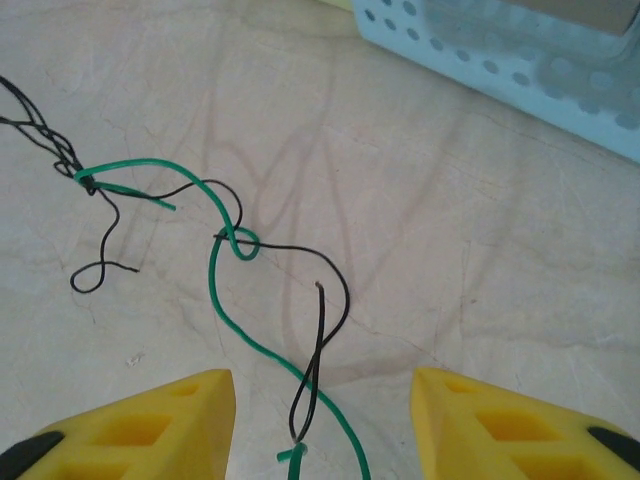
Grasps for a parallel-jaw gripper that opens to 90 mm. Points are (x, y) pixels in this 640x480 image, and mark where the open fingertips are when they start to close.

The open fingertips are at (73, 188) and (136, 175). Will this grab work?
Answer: No

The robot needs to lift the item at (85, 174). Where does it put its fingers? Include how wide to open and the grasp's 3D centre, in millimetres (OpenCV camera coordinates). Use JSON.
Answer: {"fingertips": [[97, 214], [116, 143]], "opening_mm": 54, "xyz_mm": [-137, -42, 257]}

